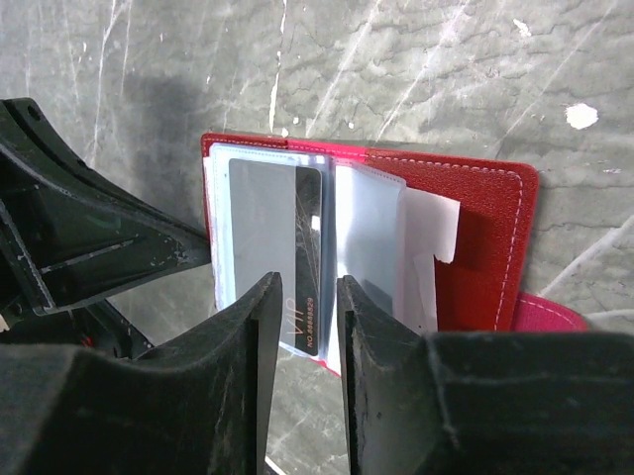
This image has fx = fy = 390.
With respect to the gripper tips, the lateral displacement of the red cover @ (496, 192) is 0.056m to the right.
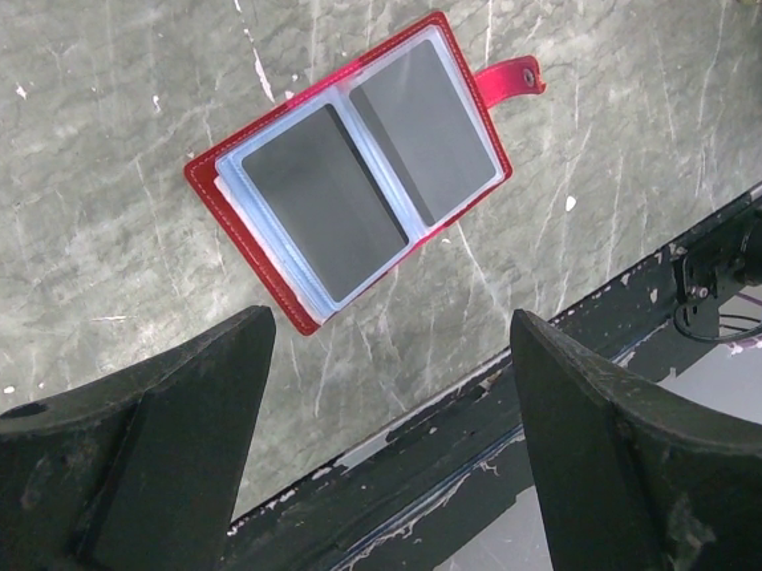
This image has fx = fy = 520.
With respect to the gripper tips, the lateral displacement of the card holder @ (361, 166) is 0.028m to the left.
